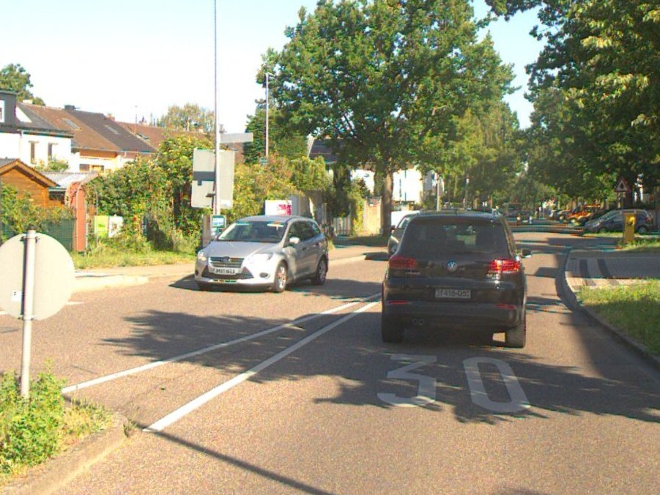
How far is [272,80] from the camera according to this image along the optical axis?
57770mm

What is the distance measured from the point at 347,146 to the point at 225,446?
52224 millimetres

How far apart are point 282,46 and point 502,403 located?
5254 cm

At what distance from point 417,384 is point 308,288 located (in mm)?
13015

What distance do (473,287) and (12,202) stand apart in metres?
17.0

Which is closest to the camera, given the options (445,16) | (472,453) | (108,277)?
(472,453)

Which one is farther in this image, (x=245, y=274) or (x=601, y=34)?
(x=245, y=274)

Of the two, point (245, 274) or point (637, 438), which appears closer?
point (637, 438)

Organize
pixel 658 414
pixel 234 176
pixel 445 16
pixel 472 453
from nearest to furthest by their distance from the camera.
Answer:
1. pixel 472 453
2. pixel 658 414
3. pixel 234 176
4. pixel 445 16

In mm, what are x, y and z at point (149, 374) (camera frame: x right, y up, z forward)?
(-1707, -1142, 11162)

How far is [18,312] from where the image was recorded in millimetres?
17259

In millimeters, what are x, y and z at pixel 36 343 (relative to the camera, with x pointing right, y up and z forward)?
(-3351, -1044, 13535)

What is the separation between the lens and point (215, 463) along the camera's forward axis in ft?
24.1

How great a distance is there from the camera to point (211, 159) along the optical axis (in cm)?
3477

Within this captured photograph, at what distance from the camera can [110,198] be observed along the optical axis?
35668 mm

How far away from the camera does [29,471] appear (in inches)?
248

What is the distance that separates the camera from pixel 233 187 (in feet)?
113

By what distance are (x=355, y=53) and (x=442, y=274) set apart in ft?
135

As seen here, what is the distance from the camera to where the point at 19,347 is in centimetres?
1296

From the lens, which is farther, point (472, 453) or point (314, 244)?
point (314, 244)

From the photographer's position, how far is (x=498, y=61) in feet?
189

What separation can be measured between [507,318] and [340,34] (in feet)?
150

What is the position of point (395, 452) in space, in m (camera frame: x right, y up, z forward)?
(0.43, -1.28, 7.82)
